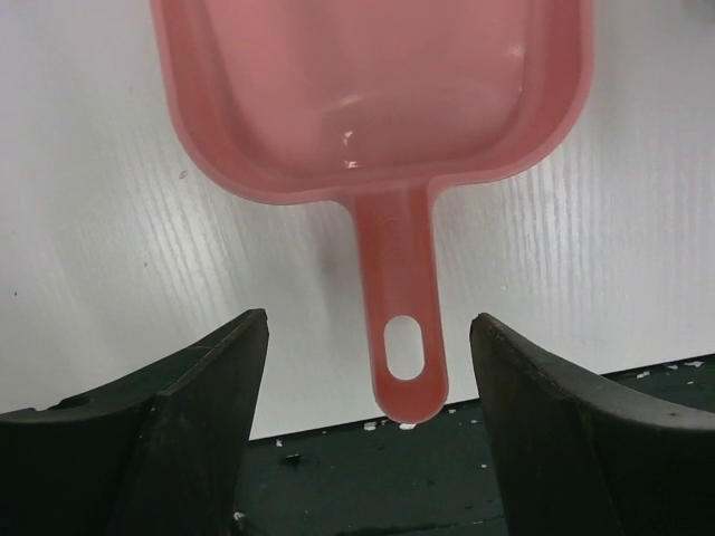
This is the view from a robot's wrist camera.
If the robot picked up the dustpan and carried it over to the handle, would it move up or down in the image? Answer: down
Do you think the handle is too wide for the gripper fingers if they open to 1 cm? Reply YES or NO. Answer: YES
